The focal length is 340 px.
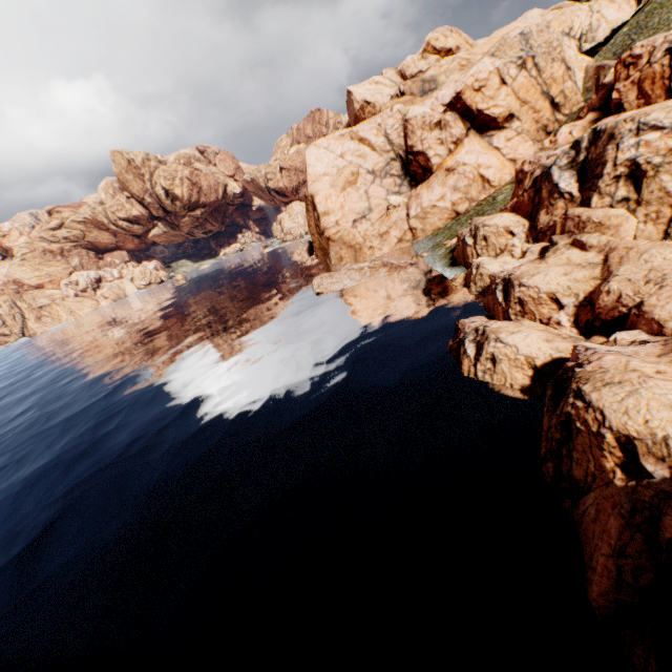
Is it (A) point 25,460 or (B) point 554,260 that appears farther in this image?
(A) point 25,460

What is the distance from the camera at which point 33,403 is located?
4122cm

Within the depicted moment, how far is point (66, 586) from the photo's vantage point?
14.7 metres

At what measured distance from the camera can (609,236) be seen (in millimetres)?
21062

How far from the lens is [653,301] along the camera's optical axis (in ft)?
46.1

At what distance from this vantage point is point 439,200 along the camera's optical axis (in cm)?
4872

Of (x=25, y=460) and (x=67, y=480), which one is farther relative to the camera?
(x=25, y=460)

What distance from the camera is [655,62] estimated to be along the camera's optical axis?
36969 millimetres

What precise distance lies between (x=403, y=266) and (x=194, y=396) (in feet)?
90.0

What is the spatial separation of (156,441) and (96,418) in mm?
11916

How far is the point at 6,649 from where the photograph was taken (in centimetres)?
1294

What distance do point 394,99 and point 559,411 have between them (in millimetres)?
69741

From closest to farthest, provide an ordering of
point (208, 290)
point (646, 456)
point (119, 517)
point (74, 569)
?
point (646, 456), point (74, 569), point (119, 517), point (208, 290)

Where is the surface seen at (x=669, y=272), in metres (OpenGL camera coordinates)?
(14.43, 2.75, -14.55)

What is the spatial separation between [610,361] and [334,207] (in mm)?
52580

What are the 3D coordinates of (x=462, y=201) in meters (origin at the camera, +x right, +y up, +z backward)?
(17.91, 19.10, -47.56)

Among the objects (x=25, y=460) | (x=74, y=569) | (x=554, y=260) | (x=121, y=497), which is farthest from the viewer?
(x=25, y=460)

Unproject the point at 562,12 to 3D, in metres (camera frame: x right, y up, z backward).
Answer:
(39.77, 56.94, -59.06)

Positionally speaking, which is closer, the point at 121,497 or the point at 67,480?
the point at 121,497

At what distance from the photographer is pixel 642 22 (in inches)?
2101

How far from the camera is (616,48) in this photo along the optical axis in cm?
5447

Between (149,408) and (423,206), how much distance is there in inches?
1725

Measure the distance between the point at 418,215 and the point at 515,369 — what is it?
128ft
